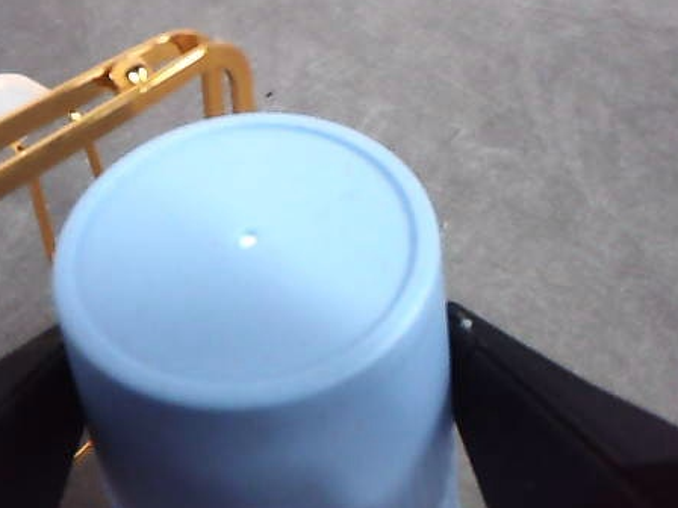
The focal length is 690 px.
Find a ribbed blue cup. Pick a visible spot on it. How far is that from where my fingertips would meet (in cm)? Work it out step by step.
Where the fingertips would meet: at (268, 328), depth ≈ 13.3 cm
Ribbed blue cup: at (251, 298), depth ≈ 8.8 cm
Forward = object depth - fingertip depth = 8.8 - 13.3 = -4.5 cm
Right of the fingertips ≈ -0.2 cm
Down from the fingertips ≈ -1.3 cm
Distance = √(forward² + right² + down²) = √((-4.5)² + (-0.2)² + (-1.3)²) = 4.7 cm
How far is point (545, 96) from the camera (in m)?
0.40
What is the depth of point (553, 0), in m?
0.47
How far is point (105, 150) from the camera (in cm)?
38.3
